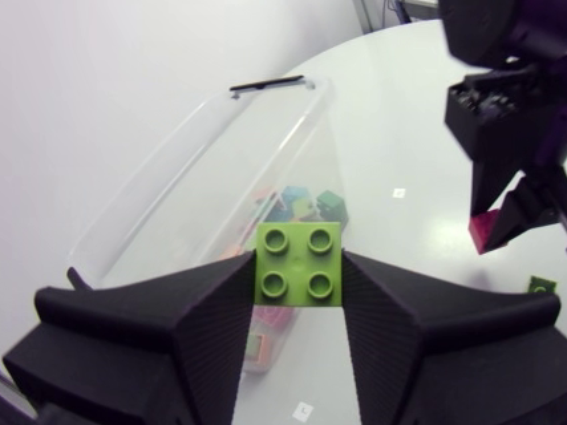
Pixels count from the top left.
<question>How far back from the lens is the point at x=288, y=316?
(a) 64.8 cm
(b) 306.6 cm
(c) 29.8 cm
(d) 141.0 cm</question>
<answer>c</answer>
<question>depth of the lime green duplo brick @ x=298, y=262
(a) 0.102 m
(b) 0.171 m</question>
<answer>a</answer>
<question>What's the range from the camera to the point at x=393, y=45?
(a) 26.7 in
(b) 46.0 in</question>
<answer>a</answer>
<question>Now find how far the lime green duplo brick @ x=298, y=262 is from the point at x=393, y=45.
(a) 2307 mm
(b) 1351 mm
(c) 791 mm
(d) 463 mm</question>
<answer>c</answer>
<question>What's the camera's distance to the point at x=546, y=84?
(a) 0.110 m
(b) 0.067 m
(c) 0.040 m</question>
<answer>a</answer>
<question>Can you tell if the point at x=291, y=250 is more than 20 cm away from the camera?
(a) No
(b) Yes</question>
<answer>a</answer>
